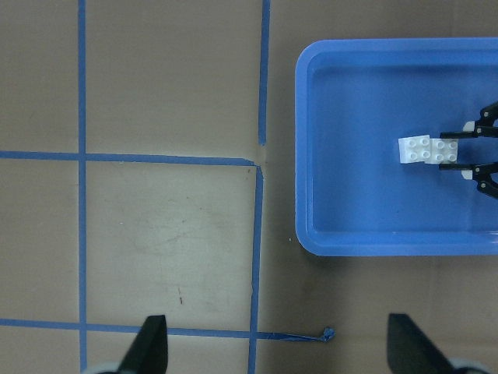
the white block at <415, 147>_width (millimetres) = 36
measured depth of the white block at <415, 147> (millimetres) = 451
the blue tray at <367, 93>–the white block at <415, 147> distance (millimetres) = 91
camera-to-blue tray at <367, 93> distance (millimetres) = 467
